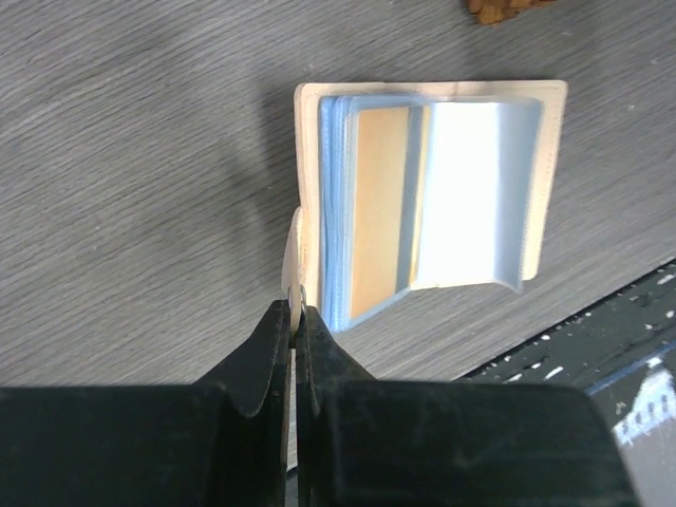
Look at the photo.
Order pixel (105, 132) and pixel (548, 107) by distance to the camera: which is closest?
pixel (105, 132)
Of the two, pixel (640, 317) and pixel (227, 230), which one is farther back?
pixel (640, 317)
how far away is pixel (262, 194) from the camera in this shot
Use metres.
0.206 meters
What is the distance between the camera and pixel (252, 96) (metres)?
0.191 meters
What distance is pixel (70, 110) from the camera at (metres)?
0.170 meters
